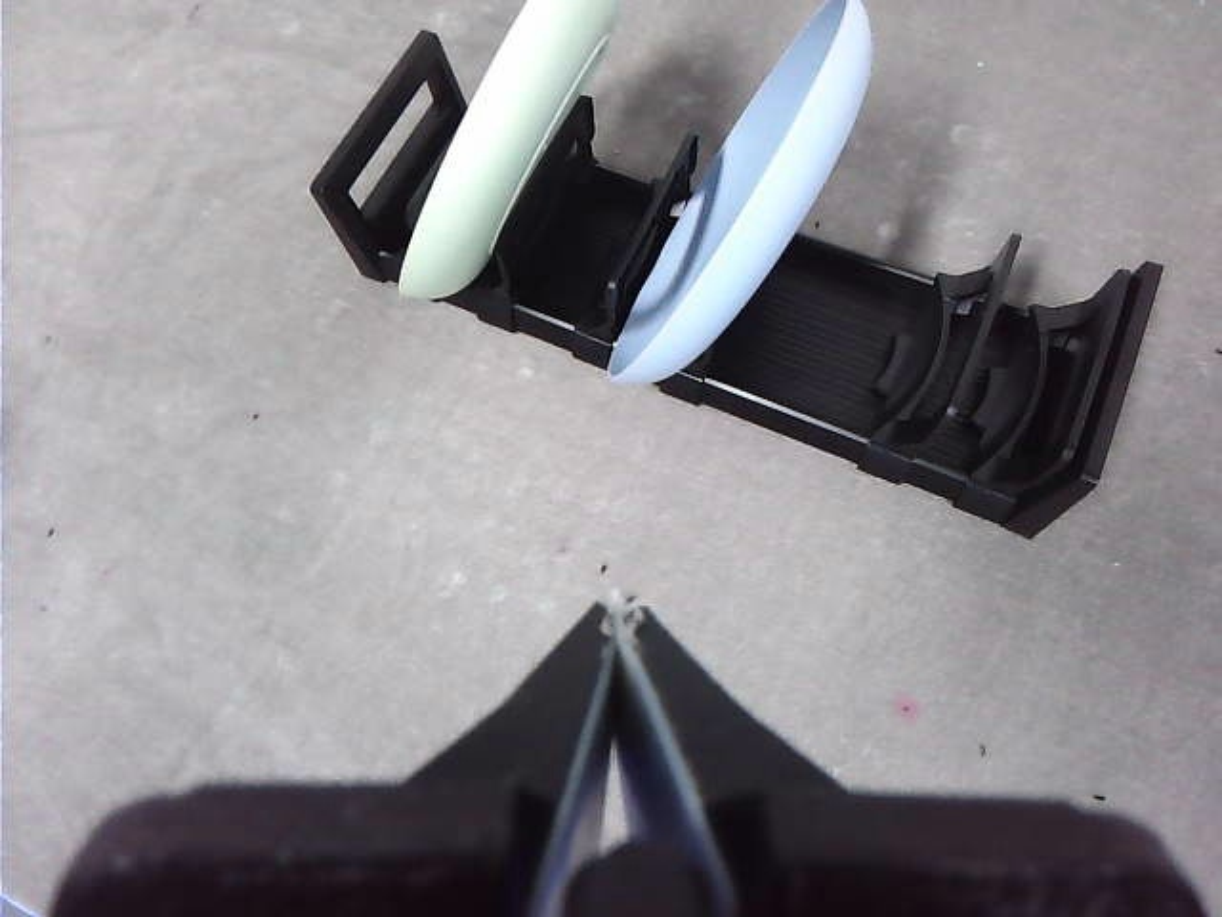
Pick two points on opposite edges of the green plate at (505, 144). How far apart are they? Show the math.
True span: about 3.8 cm
Opposite edges: (460, 122), (537, 164)
Span in the image = sqrt((537 - 460)^2 + (164 - 122)^2) = 88 px
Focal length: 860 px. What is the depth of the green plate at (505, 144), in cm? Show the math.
Distance from the camera = focal length * true span / span in the image = 860 * 3.8 / 88 = 37.1 cm
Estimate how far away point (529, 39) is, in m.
0.337
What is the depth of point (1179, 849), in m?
0.379
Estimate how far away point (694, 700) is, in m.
0.098
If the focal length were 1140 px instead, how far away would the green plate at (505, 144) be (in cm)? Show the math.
Distance from the camera = focal length * true span / span in the image = 1140 * 3.8 / 88 = 49.2 cm
